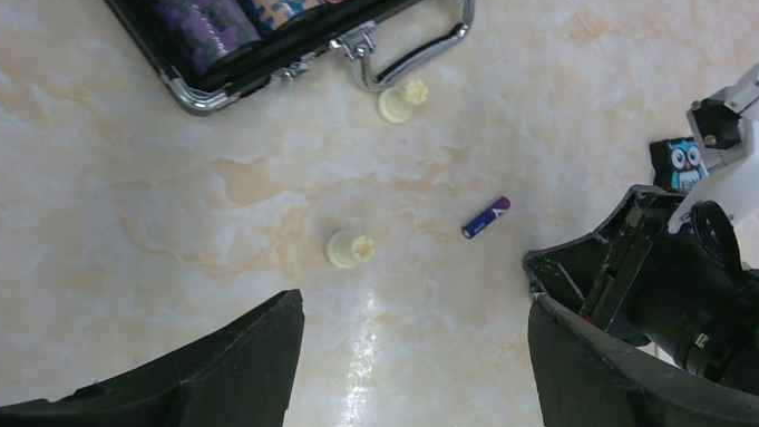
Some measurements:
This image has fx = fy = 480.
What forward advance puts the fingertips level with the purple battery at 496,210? 16.4 centimeters
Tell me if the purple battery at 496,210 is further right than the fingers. yes
